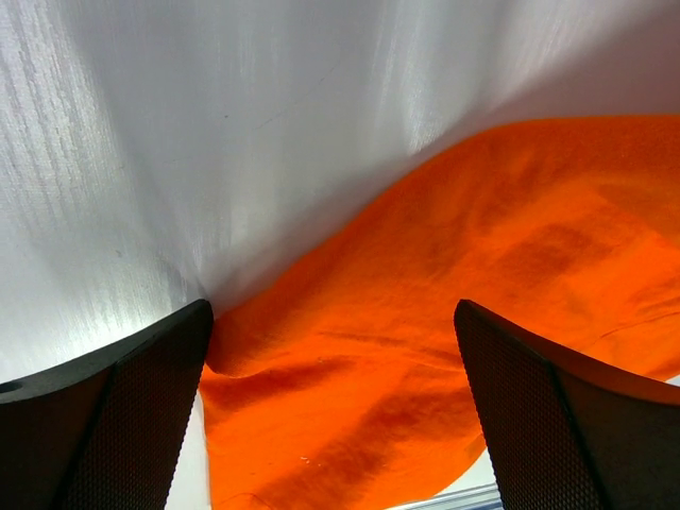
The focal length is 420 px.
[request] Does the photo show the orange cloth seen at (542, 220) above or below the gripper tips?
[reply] above
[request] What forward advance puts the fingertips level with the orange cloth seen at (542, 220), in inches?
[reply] about 0.9 in
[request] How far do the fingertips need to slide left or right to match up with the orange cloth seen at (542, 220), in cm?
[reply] right: 7.6 cm
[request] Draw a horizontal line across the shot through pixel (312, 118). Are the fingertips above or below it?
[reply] below
